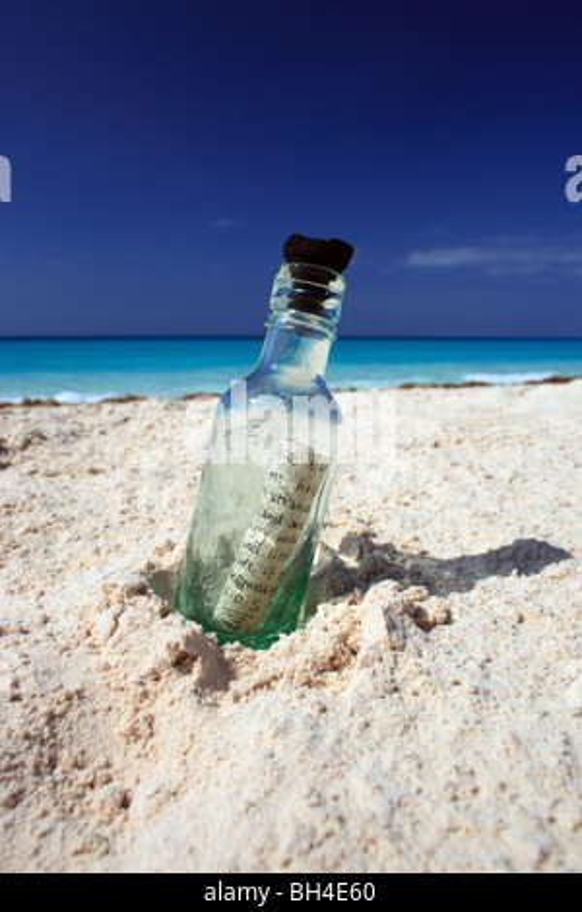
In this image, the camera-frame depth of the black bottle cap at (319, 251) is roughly 0.326 m.
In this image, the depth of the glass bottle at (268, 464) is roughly 0.360 m.
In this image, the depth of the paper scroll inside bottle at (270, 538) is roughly 0.352 m.
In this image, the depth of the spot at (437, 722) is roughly 0.286 m.
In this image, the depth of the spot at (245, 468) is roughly 0.366 m.
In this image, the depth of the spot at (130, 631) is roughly 0.331 m.
